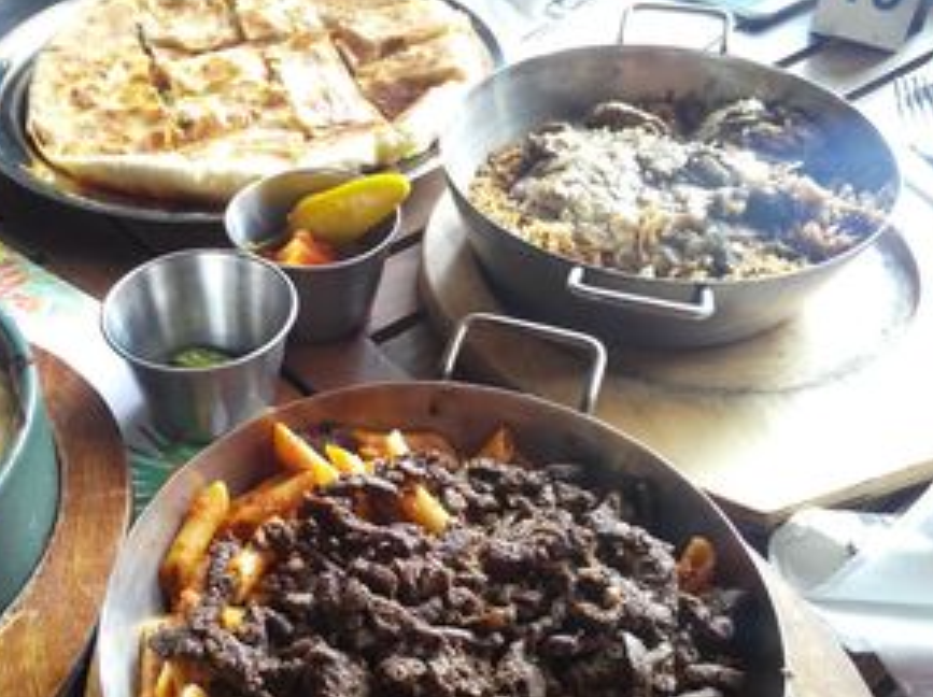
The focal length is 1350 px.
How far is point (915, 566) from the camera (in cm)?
50.8
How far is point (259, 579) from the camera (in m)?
0.481
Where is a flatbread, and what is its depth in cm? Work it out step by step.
Pixel: (246, 79)
Endpoints: (30, 104), (485, 50)
Apparent size = √((485 - 30)² + (104 - 50)²) = 458 px
Real size ≈ 28.0 cm
Distance = focal length × real size / apparent size = 1350 × 28.0 / 458 = 82.5 cm
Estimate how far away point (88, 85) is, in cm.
80.4
